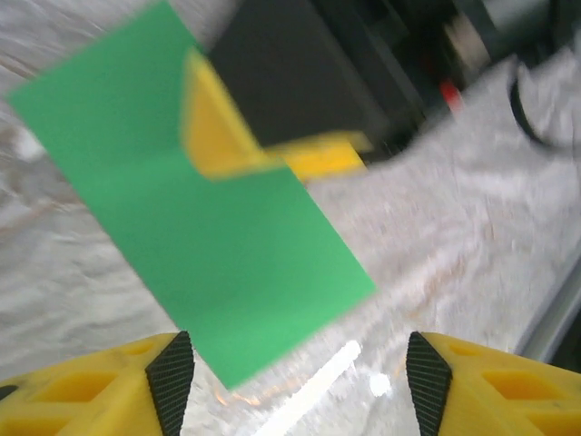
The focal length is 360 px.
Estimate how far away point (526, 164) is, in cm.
35.5
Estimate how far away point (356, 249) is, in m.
0.243
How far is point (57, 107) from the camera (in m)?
0.184
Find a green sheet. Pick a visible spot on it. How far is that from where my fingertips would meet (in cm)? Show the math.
Where the fingertips would meet: pixel (300, 352), depth ~ 9.3 cm
Green sheet: pixel (242, 261), depth ~ 18.0 cm
Ahead = object depth - fingertip depth = 18.0 - 9.3 = 8.7 cm
Right of the fingertips ~ -2.8 cm
Down from the fingertips ~ -1.4 cm
Distance = sqrt(ahead**2 + right**2 + down**2) = sqrt(8.7**2 + (-2.8)**2 + (-1.4)**2) = 9.2 cm
